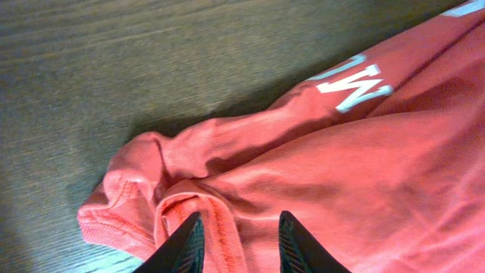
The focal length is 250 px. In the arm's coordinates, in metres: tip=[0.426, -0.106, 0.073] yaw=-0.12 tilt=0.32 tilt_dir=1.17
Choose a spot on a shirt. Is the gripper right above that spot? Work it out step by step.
Shirt: at (341, 167)
Spot straight below the gripper: (232, 174)
Gap right in the picture: about 0.074 m
Gap up in the picture: about 0.003 m
Picture right, in the arm's axes = (cos(yaw), sin(yaw)) = (cos(-0.12), sin(-0.12)) = (0.993, -0.120)
Picture up, in the arm's axes = (-sin(yaw), cos(yaw)) = (0.120, 0.993)
Move = gap right * picture right + gap up * picture up = 0.074 * (0.993, -0.120) + 0.003 * (0.120, 0.993) = (0.074, -0.006) m
Target = tip + move = (0.426, -0.106) + (0.074, -0.006) = (0.500, -0.112) m
Distance to move = sqrt(0.074^2 + (-0.006)^2) = 0.074 m
Lined up (within 0.02 m)? 0.074 >= 0.02, so no
